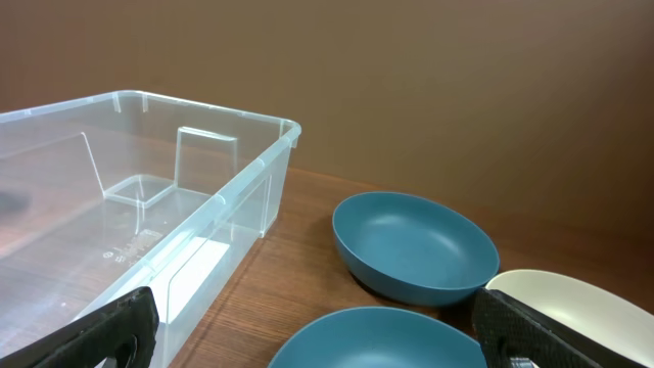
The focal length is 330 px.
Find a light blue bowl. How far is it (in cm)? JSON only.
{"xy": [416, 250], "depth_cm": 45.1}
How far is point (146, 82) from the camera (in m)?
0.64
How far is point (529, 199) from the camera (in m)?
0.59
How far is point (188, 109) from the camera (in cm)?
46.2
